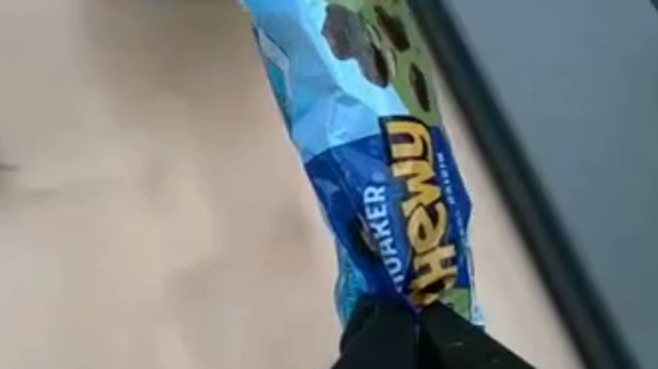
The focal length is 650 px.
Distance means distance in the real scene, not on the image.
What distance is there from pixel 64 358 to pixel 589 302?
0.261 meters

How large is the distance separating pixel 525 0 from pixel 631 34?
27.5cm

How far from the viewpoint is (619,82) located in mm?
1525

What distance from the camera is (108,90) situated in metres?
0.378

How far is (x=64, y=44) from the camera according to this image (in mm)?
392

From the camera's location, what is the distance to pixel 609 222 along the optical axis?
135.8 centimetres

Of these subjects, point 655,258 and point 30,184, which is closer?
point 30,184

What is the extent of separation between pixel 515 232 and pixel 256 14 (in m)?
0.276

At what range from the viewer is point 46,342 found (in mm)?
307

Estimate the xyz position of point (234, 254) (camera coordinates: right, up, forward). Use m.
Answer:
(-0.049, -0.036, 0.336)

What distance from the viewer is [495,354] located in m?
0.081

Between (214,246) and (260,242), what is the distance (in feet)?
0.078

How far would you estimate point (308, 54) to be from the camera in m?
0.105

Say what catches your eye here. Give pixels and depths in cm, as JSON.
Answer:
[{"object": "Granola Bars", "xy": [343, 60], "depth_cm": 10.5}]

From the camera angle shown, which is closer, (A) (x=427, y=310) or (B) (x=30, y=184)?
(A) (x=427, y=310)

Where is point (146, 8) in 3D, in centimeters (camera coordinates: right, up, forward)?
(-11.3, 10.9, 40.9)

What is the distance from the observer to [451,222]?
0.107 meters

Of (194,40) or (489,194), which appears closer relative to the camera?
(489,194)
